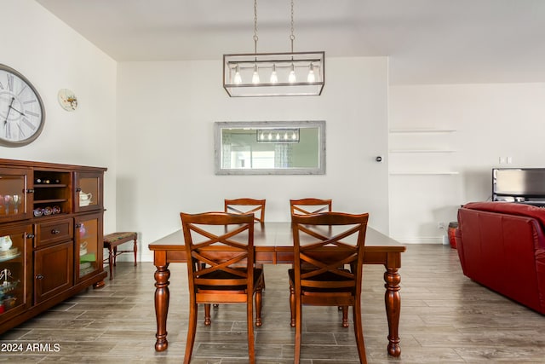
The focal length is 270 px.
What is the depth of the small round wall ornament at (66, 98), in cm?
292.6
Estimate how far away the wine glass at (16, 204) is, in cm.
195.0
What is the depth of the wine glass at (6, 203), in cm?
189.4
